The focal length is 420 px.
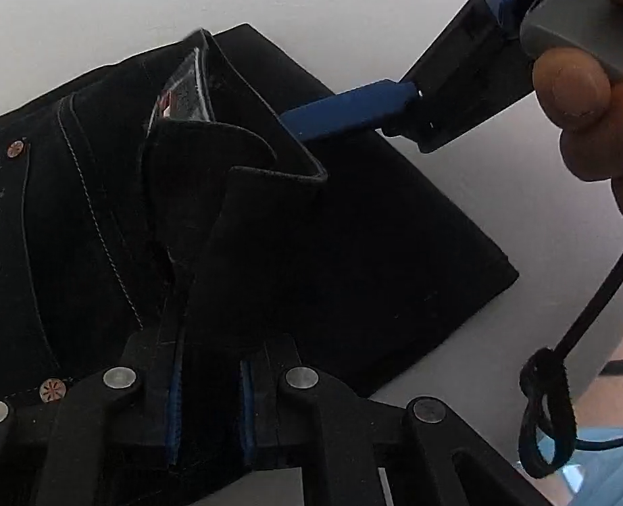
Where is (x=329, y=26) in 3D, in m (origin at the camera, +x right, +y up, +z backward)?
(0.024, 0.198, -0.333)

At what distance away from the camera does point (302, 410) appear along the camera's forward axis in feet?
0.285

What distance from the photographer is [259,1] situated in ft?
1.186

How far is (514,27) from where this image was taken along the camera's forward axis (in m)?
0.112

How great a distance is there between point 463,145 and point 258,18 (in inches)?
8.94

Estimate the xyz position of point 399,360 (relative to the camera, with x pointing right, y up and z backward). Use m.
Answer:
(0.041, -0.048, -0.181)

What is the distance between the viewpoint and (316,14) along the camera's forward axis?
345mm

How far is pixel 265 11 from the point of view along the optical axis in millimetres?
351

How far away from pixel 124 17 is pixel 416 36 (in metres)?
0.309

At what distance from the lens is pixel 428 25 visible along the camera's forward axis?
1.110 feet

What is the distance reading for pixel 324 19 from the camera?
34.0 cm

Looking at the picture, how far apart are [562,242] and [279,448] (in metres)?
0.221

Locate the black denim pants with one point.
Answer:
(86, 228)

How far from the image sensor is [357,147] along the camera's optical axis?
0.228 meters

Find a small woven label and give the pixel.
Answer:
(178, 96)
